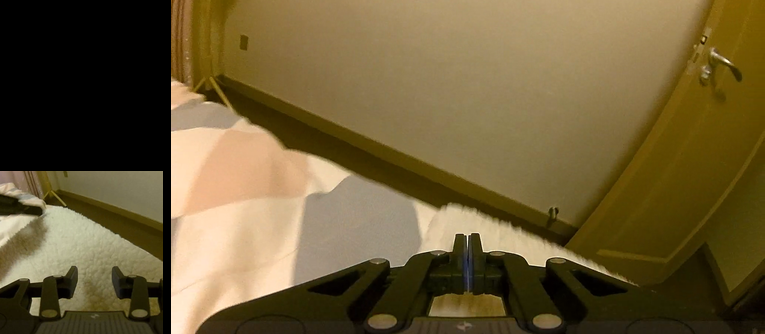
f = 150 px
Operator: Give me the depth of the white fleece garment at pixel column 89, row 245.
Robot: 0.194 m
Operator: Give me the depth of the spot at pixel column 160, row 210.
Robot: 1.064 m
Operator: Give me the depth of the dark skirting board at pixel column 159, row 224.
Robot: 1.147 m
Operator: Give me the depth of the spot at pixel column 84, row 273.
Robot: 0.168 m
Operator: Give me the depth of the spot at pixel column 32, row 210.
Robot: 0.207 m
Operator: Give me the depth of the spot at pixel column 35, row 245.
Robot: 0.222 m
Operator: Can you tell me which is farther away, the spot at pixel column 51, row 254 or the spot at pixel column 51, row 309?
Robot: the spot at pixel column 51, row 254
